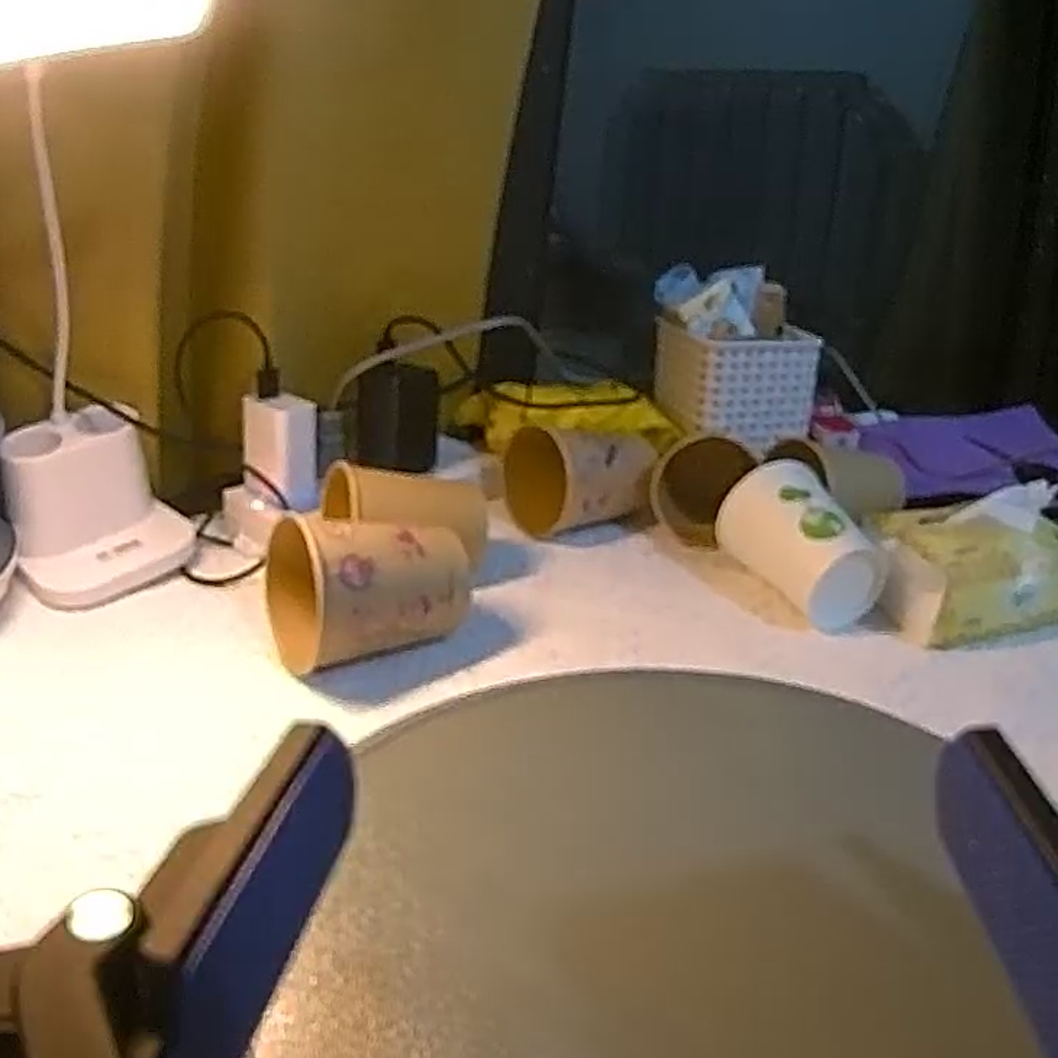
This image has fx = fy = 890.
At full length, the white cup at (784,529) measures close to 10.2 centimetres.
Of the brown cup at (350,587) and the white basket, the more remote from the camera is the white basket.
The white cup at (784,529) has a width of 5.6 centimetres.
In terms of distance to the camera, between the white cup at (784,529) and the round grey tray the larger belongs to the white cup.
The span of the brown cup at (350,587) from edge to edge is 5.9 centimetres.
